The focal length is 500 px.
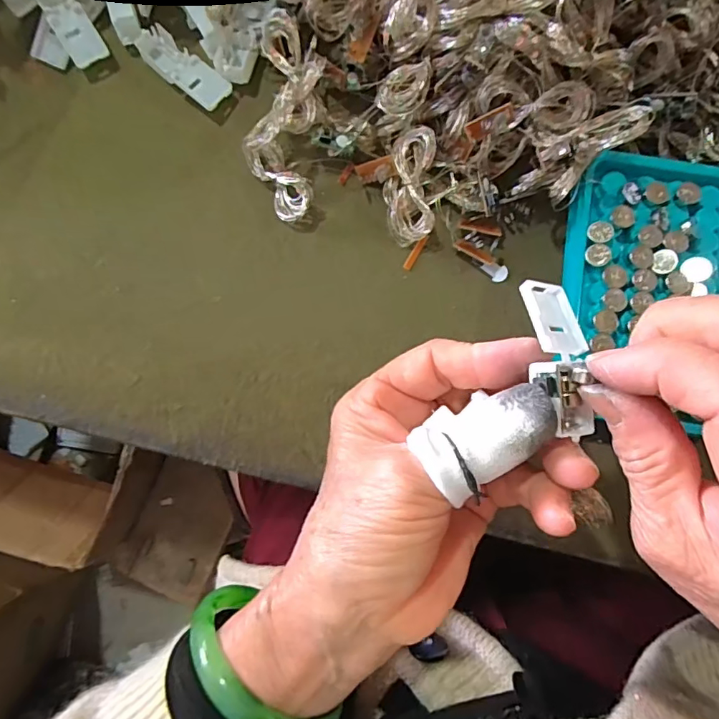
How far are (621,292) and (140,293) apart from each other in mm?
240

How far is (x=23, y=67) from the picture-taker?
10.97 inches

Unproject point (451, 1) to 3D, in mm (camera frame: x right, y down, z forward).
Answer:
(40, -156, 217)

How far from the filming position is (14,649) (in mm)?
727

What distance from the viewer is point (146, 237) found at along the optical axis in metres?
0.268

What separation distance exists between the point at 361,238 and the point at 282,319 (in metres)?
0.060

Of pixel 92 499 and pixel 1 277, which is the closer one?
pixel 1 277

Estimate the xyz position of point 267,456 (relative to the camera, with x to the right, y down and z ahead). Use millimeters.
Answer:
(-46, 49, 252)

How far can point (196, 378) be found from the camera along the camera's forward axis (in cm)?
25.5

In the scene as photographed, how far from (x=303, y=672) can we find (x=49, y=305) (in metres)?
0.217

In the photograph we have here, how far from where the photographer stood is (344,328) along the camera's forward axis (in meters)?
0.259

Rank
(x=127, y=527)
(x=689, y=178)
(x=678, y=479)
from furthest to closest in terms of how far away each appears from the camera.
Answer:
(x=127, y=527)
(x=689, y=178)
(x=678, y=479)

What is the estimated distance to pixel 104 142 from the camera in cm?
27.1

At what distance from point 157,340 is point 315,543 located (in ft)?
0.470

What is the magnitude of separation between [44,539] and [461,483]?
2.231 ft

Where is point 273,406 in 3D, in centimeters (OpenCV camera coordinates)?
(-4.4, 2.4, 25.4)

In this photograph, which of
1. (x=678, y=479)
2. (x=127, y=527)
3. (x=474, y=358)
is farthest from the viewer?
(x=127, y=527)

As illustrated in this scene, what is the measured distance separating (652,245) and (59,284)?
300 mm

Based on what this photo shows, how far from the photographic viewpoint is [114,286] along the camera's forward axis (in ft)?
0.862

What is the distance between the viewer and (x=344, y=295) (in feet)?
0.859

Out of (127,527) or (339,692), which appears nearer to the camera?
(339,692)

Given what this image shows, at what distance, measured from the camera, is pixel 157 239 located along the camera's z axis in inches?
10.51
